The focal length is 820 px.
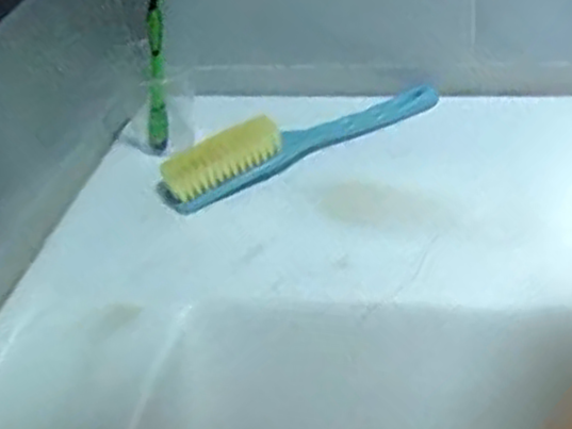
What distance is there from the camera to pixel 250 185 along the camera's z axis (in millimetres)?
615

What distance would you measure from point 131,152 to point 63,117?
5.8 cm

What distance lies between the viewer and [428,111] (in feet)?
2.14

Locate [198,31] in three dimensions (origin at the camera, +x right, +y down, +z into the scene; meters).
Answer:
(-0.067, -0.143, 0.648)

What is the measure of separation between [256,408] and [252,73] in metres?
0.29

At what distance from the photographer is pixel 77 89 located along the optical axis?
2.072 feet

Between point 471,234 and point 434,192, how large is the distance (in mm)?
55

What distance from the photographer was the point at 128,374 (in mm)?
494

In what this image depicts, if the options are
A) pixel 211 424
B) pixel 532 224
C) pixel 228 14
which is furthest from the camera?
pixel 228 14

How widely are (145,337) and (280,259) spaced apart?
0.10 m

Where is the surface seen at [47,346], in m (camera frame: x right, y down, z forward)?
(-0.144, 0.080, 0.509)

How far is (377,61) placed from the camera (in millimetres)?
676

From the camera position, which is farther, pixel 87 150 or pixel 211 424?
pixel 87 150

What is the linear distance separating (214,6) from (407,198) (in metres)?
0.22

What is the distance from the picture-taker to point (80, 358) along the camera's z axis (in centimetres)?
50.1

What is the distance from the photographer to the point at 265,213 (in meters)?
0.60

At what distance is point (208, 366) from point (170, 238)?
0.396 feet

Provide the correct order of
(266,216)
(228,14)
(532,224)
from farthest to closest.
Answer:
(228,14) > (266,216) > (532,224)

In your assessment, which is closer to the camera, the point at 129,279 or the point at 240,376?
the point at 240,376

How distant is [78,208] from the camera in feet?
2.01

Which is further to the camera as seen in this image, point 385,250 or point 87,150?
point 87,150

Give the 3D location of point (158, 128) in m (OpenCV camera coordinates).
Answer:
(-0.099, -0.067, 0.651)

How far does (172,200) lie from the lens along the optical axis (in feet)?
1.99
